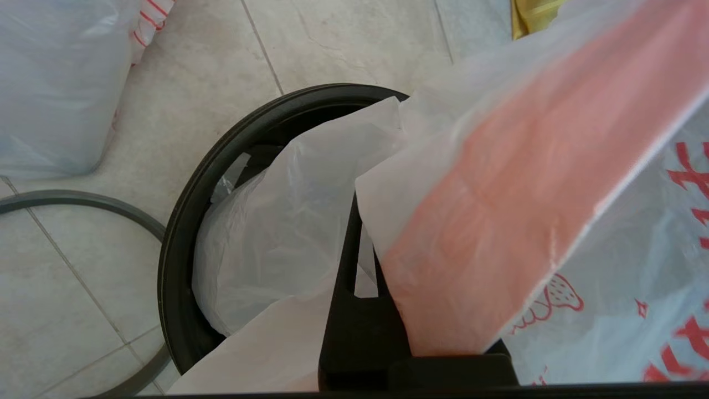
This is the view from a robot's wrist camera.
Q: Estimate the camera's range to point 158,235. [metres] Return JSON.
A: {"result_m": 0.433}
Q: Estimate the distance from the camera to point 164,211. [metres] Return JSON.
A: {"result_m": 0.442}
Q: camera to point 150,267 distance pls
[metres] Return JSON.
A: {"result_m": 0.439}
Q: From where this photo was taken, how far away is point 46,155 in metres? Return JSON.
A: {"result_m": 0.356}
